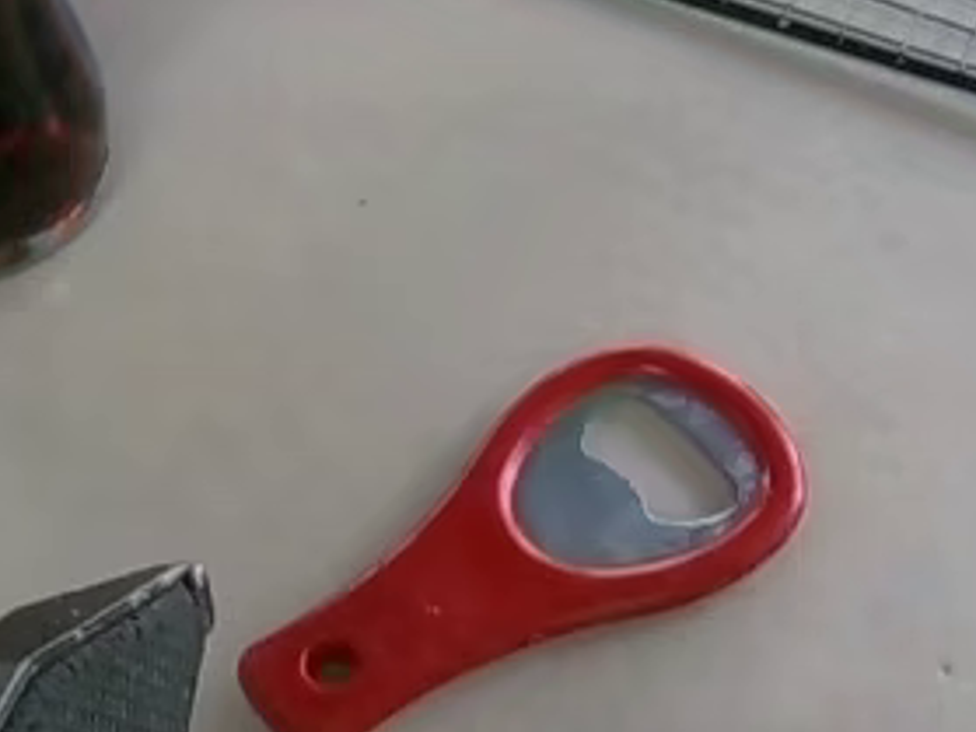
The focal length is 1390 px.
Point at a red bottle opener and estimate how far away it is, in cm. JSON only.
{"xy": [547, 548], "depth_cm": 19.4}
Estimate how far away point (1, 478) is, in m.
0.194
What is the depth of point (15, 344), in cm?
21.0
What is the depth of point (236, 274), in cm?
22.3
